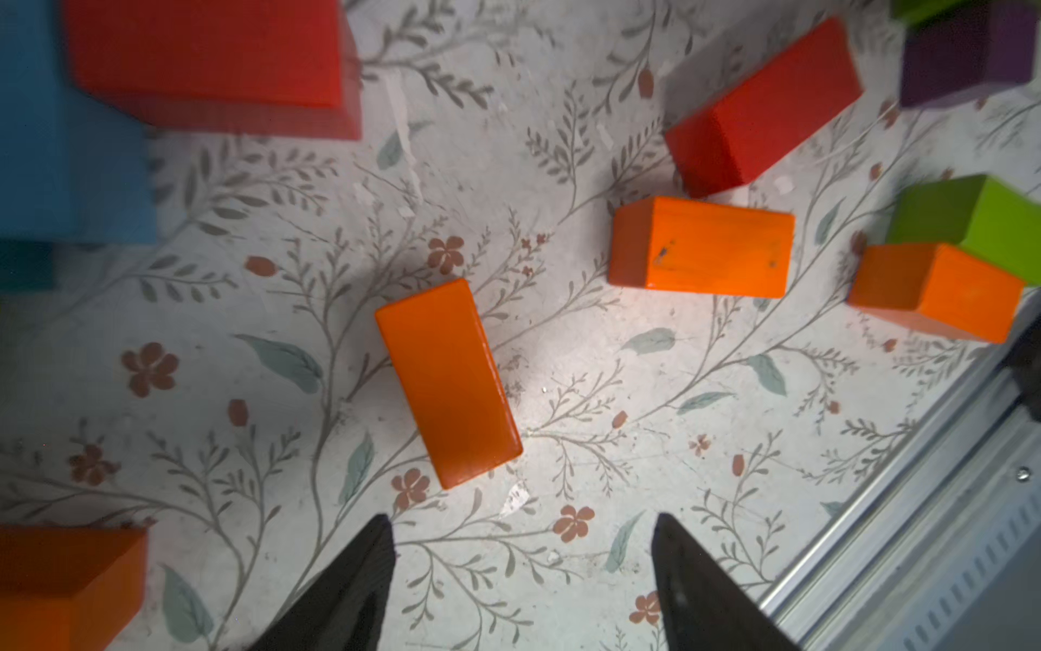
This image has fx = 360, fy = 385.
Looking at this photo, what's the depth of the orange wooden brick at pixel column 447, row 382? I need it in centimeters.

11.2 cm.

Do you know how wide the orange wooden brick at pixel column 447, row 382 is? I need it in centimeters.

I'd say 2.8 cm.

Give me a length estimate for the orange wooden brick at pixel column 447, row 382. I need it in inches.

Around 2.3 in, longest side.

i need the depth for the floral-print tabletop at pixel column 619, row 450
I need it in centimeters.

That's 16.2 cm.

